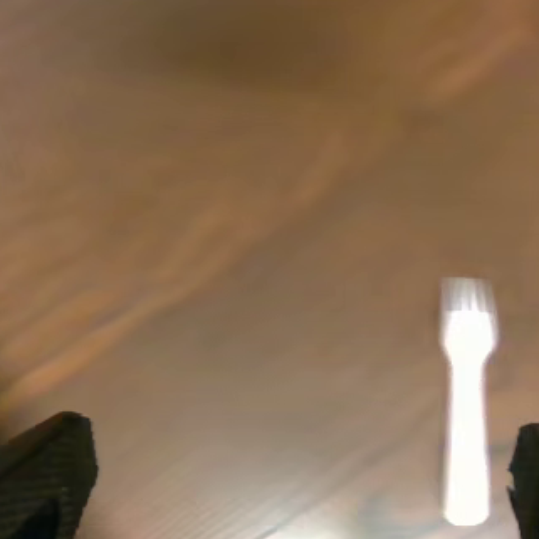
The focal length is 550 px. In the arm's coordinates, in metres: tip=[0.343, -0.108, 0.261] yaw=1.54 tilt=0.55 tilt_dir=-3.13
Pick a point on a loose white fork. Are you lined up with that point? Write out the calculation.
Loose white fork: at (464, 400)
Going straight down, the gripper lands at: (310, 365)
Error right in the image ≈ 0.101 m
Error up in the image ≈ -0.022 m
Image right, in the arm's axes = (cos(yaw), sin(yaw)) = (cos(1.54), sin(1.54)) = (0.031, 1.000)
Image up, in the arm's axes = (-sin(yaw), cos(yaw)) = (-1.000, 0.031)
Move = error right × image right + error up × image up = 0.101 × (0.031, 1.000) + (-0.022) × (-1.000, 0.031) = (0.025, 0.100) m
Target = tip + move = (0.343, -0.108) + (0.025, 0.100) = (0.368, -0.008) m
Distance to move = √(0.025² + 0.100²) = 0.103 m
Lined up (within 0.02 m)? 0.103 ≥ 0.02, so no
